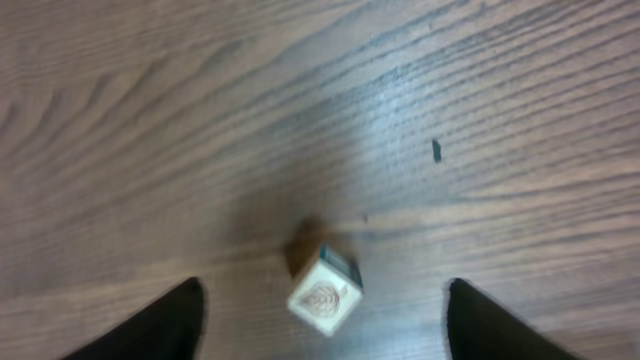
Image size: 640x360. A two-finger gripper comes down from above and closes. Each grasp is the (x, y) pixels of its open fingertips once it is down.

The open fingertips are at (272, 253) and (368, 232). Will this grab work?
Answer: No

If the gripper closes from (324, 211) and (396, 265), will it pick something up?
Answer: No

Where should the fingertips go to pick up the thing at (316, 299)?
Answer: [[291, 253], [361, 306]]

